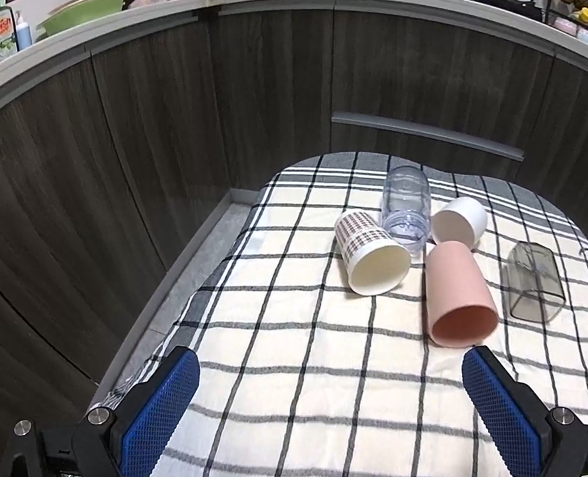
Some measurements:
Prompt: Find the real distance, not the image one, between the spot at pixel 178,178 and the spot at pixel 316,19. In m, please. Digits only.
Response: 0.589

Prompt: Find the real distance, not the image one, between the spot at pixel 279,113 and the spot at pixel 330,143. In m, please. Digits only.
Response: 0.186

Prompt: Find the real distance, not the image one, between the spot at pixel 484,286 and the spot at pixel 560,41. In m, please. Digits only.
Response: 0.745

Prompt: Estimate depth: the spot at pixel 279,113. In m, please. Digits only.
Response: 0.944

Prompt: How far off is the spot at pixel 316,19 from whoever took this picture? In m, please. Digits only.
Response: 0.707

